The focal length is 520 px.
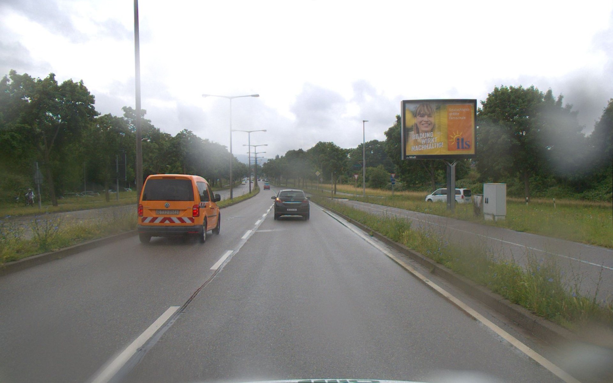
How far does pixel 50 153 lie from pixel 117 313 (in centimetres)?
4303

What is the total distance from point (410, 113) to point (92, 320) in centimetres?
2172

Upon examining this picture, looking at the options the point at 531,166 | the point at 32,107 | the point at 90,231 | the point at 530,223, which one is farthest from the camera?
the point at 531,166

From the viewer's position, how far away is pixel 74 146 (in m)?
43.6

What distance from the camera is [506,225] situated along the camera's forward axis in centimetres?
1662

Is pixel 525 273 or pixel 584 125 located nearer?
pixel 525 273

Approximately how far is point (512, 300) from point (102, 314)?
497cm

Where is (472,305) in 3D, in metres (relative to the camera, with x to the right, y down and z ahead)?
(2.11, 1.46, 6.77)

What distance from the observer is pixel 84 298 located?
273 inches

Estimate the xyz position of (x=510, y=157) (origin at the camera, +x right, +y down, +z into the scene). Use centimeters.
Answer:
(2013, -299, 5205)

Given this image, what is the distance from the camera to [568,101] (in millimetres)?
51265

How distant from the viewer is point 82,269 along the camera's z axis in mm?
9139

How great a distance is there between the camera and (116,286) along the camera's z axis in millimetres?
7844

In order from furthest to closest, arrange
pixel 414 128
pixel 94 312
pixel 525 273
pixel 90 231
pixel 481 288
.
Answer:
1. pixel 414 128
2. pixel 90 231
3. pixel 481 288
4. pixel 525 273
5. pixel 94 312

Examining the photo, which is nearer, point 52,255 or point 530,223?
point 52,255

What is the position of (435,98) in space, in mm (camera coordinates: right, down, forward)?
(6117, -4222, 25497)

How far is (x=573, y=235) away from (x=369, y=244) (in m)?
5.12

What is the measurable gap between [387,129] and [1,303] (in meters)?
57.7

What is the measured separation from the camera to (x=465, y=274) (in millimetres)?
8279

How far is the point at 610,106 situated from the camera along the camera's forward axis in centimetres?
4793

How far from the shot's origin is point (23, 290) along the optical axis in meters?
7.46

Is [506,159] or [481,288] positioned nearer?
[481,288]

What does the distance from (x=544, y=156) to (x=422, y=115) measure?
31.7 meters
